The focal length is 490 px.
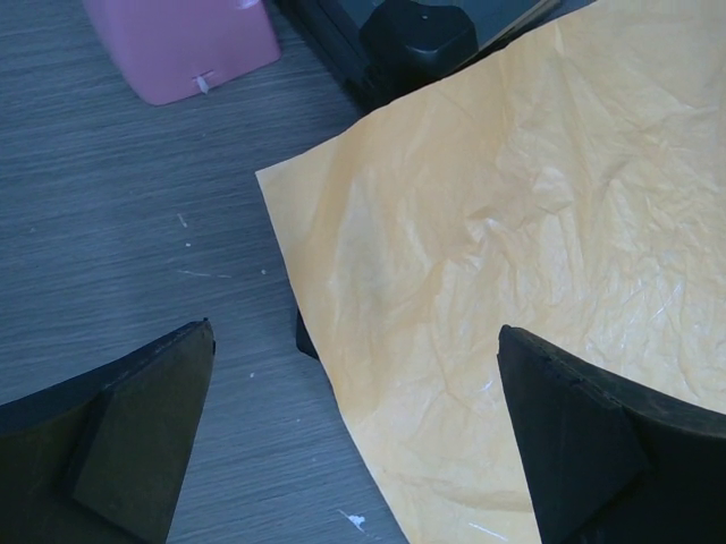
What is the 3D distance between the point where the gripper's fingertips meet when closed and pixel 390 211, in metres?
0.148

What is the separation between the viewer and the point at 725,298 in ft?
1.244

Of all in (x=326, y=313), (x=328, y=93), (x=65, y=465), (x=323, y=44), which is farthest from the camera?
(x=328, y=93)

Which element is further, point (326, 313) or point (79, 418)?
point (326, 313)

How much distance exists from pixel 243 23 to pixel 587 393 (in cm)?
29.9

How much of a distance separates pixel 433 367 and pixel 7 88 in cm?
35.5

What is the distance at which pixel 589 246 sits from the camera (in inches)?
14.49

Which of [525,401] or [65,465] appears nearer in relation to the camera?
[65,465]

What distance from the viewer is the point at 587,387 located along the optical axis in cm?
9.2

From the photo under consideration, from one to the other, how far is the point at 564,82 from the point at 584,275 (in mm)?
148

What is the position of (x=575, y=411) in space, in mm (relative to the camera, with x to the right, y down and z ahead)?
(42, 28, 96)

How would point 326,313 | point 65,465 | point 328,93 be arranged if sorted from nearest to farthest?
point 65,465
point 326,313
point 328,93

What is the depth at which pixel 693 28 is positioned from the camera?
0.392 meters

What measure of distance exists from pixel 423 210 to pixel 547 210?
109 mm

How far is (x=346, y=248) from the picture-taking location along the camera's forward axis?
276 mm

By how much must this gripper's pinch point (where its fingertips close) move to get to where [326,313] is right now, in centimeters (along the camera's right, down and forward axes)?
(-1.8, 0.5, 13.1)

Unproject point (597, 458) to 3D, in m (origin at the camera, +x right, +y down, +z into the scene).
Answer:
(0.042, 0.033, 0.087)

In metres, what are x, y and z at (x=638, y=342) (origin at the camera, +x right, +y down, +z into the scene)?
(0.211, 0.054, 0.373)

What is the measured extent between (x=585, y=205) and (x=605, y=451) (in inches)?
12.48

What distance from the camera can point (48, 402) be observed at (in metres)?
0.085

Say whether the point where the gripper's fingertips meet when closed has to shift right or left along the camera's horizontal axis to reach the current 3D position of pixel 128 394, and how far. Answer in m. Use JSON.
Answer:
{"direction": "left", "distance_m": 0.043}

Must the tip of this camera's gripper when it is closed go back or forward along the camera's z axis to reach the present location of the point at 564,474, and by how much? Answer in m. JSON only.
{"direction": "back", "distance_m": 0.048}

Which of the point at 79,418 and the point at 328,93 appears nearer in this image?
the point at 79,418

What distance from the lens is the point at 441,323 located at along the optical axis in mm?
335

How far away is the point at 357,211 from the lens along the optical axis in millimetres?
273

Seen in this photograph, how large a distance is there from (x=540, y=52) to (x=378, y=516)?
35.8 cm

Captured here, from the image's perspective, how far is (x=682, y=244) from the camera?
0.377 m
